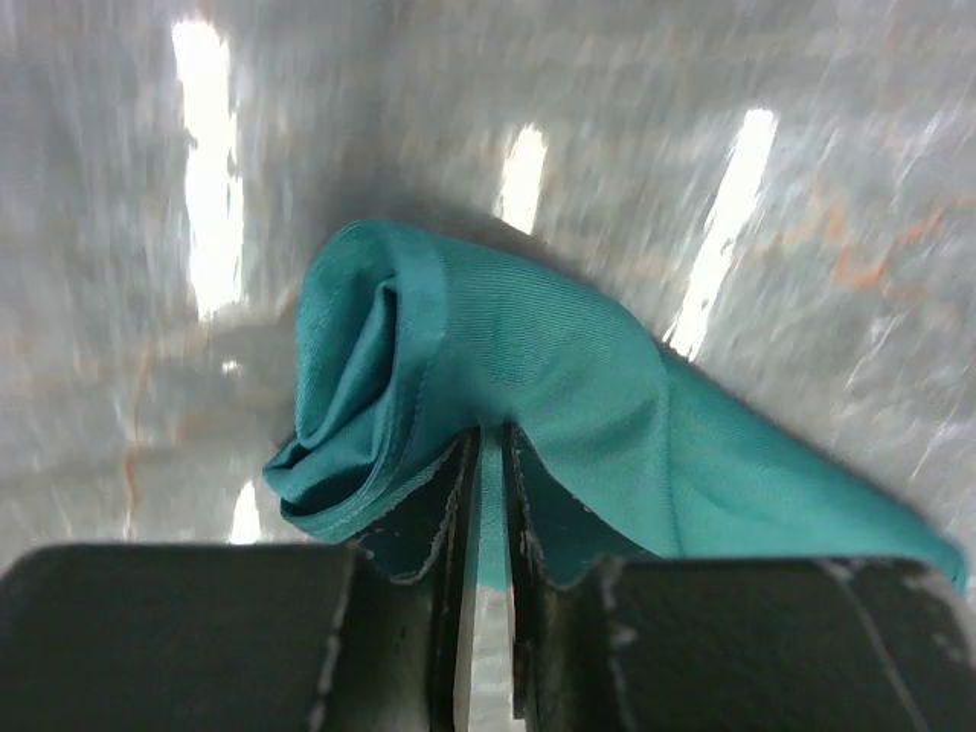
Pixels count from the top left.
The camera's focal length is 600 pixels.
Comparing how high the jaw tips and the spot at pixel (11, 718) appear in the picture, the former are higher.
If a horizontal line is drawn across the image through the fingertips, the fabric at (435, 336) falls above it.
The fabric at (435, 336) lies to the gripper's left.
